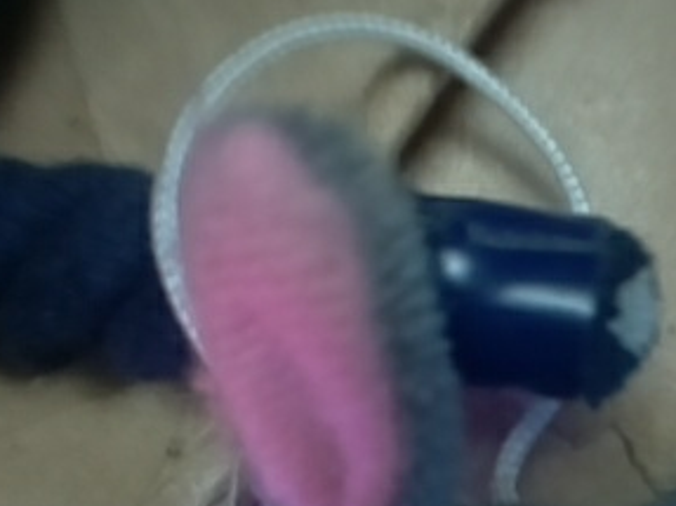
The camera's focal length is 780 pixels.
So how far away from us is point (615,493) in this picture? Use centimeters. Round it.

6 centimeters

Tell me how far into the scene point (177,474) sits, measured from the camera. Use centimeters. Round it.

7 centimeters

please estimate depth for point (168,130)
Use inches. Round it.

3 inches

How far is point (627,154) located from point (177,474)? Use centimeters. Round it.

5 centimeters

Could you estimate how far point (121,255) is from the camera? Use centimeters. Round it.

6 centimeters

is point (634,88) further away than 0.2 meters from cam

No

